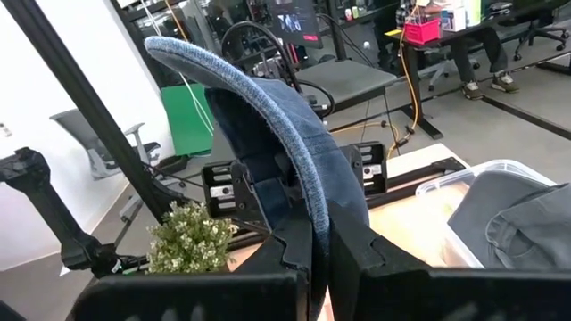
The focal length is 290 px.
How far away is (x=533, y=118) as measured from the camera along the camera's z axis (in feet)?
7.348

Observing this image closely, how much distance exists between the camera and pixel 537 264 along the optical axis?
0.412m

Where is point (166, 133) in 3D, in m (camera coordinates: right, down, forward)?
(-1.687, -0.381, 3.893)

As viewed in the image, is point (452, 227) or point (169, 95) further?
point (169, 95)

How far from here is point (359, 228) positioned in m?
0.079

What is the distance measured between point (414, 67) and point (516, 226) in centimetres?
235.0

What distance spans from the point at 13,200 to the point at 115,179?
2.979 feet

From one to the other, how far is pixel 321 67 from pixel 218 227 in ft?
4.070

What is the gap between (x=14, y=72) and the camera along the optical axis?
2.479 metres

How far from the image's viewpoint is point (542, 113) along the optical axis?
7.434 ft

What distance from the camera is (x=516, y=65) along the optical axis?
9.982 feet

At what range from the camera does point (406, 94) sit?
334.6cm

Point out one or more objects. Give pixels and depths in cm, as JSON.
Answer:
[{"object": "small potted plant", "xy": [186, 236], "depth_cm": 57.0}]

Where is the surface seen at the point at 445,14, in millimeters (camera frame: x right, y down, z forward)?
(1132, -1077, 2097)

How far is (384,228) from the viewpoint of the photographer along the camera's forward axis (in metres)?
0.674

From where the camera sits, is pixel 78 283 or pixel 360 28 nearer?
pixel 78 283

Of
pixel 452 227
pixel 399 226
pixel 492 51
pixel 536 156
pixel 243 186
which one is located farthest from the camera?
pixel 492 51

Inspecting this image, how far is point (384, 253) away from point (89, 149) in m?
3.402
